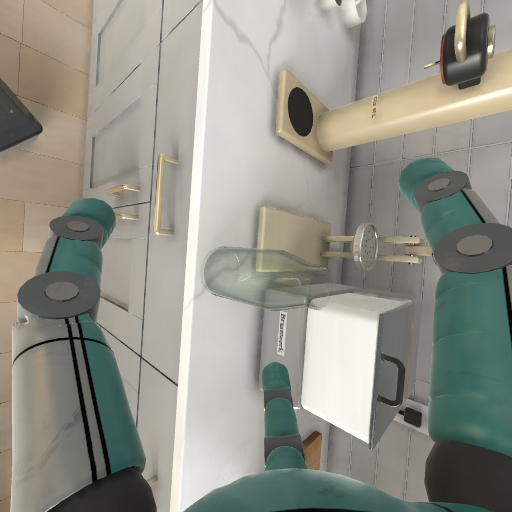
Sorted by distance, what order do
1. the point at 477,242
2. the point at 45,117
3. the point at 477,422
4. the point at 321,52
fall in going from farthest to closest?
the point at 45,117 > the point at 321,52 > the point at 477,242 > the point at 477,422

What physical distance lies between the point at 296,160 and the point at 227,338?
1.463 ft

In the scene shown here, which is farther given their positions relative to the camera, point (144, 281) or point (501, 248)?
point (144, 281)

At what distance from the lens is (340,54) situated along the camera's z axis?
76.2 centimetres

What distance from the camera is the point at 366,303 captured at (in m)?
0.495

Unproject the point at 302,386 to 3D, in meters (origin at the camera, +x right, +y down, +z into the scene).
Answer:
(0.091, 0.254, 0.502)

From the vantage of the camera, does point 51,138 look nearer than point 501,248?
No

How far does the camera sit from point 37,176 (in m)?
0.996

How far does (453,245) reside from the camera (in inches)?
2.69

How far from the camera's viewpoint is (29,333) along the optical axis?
5.8 centimetres

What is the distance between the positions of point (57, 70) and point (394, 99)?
1.247 m

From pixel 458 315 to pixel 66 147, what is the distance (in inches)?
54.03

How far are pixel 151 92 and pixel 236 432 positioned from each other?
0.807m

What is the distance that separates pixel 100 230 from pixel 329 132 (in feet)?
2.152

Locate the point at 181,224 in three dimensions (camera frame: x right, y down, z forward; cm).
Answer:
(-15.0, -6.3, 51.8)

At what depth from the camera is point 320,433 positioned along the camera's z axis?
30.92 inches

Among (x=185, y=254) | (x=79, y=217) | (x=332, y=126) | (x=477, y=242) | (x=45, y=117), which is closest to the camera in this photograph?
(x=477, y=242)

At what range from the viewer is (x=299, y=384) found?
19.87 inches

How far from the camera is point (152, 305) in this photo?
1.939 feet

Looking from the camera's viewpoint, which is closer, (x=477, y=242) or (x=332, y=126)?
(x=477, y=242)

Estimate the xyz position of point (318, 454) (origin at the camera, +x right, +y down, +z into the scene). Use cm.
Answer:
(18.9, 60.0, 77.9)

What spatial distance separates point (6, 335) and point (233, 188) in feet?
3.579

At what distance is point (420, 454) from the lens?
2.281ft
